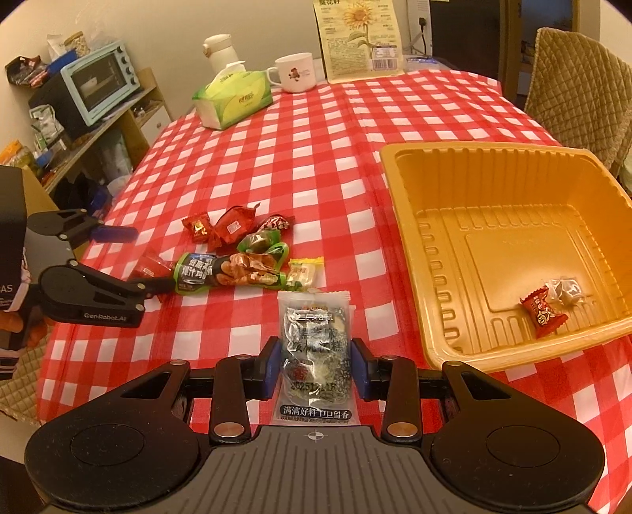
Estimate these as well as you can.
- Is the camera more than 31cm away from the spot at <116, 301>? Answer yes or no.
- No
- what depth is the spot at <521, 75> at
Measure in cm.
- 190.6cm
- Say whether the spot at <133, 190> is located less than 90cm from the camera that shot this. Answer yes or no.
- Yes
